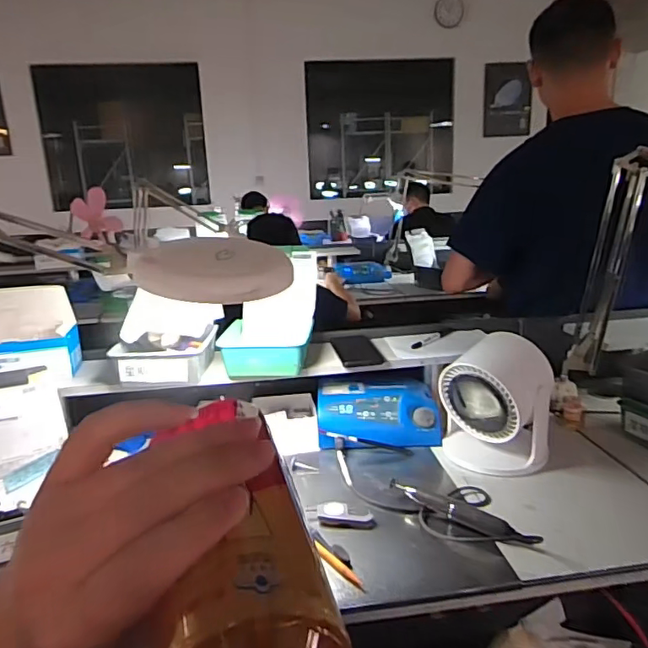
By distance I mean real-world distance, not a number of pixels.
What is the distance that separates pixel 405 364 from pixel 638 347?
53.1 centimetres

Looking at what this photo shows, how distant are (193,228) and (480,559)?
2.16 meters

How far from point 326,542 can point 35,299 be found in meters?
0.71

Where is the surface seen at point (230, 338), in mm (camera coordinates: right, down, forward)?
(-190, 30, 1096)

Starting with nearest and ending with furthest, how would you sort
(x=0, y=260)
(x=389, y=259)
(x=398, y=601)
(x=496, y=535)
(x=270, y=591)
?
(x=270, y=591) < (x=398, y=601) < (x=496, y=535) < (x=0, y=260) < (x=389, y=259)

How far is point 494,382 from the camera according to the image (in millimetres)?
866

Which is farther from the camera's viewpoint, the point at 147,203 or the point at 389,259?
the point at 389,259

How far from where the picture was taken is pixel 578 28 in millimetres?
1163

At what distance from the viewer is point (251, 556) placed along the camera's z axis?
183 millimetres

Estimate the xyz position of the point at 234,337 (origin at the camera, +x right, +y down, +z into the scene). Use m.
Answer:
(-0.184, 0.027, 1.102)

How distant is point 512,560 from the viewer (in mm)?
690

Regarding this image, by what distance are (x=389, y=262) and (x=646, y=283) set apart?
61.65 inches

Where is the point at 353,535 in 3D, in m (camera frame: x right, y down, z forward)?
(0.040, 0.291, 0.740)

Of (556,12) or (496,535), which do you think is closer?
(496,535)

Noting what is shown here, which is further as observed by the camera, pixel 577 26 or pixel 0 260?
pixel 0 260

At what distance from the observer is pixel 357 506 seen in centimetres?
80.2

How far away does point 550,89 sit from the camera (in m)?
1.24

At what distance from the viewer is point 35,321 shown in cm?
101.6

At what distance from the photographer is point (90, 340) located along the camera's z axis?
2.10 meters

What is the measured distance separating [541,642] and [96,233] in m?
2.39

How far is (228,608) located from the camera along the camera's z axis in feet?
0.56

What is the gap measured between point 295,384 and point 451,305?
1.37 metres

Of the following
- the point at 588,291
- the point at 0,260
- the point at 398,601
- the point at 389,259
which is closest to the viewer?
the point at 398,601
